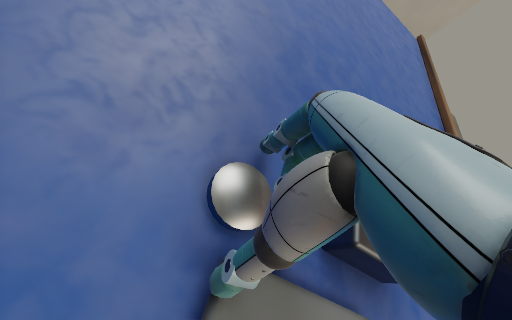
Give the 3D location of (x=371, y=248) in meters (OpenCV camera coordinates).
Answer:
(0.114, 0.087, 0.216)

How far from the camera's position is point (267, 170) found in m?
0.25

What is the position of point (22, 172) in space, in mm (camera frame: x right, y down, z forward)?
(-152, 8, 142)

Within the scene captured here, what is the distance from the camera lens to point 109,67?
20.0 cm

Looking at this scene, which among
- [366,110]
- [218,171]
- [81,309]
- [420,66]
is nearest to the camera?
[366,110]

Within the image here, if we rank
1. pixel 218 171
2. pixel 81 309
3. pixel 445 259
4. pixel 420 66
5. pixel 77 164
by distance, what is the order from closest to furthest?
1. pixel 445 259
2. pixel 81 309
3. pixel 77 164
4. pixel 218 171
5. pixel 420 66

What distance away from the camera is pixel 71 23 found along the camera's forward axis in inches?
7.79

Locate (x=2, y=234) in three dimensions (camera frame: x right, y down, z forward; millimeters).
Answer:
(-147, 43, 127)

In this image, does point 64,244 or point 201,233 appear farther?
point 201,233

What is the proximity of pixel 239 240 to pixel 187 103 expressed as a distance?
0.484 feet

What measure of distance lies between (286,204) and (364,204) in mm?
33

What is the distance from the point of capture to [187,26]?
0.27 m

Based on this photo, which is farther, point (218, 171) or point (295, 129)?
point (218, 171)

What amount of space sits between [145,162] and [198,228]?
0.235ft

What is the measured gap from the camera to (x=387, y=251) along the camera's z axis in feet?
0.21

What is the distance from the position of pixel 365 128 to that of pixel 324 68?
0.39 metres

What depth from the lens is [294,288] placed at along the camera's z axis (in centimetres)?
19.5

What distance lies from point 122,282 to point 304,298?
0.485ft

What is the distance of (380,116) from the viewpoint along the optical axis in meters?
0.09

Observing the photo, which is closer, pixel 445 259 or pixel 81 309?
pixel 445 259

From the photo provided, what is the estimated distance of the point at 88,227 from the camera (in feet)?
0.49

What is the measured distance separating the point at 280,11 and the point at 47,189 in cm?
45.5

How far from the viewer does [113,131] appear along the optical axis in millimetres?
181
